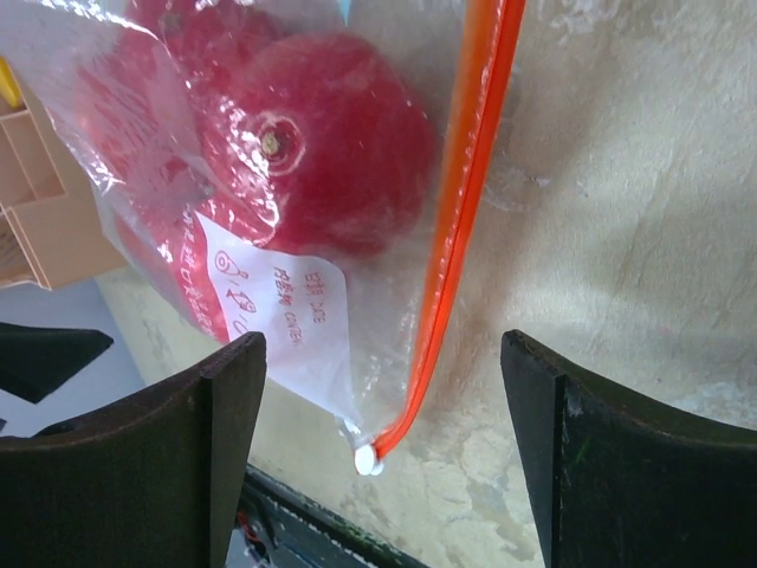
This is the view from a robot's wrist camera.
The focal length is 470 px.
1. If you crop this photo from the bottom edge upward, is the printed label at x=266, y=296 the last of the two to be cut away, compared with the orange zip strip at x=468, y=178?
No.
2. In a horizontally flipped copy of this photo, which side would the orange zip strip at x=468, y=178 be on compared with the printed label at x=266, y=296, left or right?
Left.
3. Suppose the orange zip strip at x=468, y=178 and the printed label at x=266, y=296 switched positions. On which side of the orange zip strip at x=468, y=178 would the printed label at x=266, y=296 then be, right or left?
Right.
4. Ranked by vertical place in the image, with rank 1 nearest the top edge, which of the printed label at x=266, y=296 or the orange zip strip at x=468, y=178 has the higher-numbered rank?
The printed label.
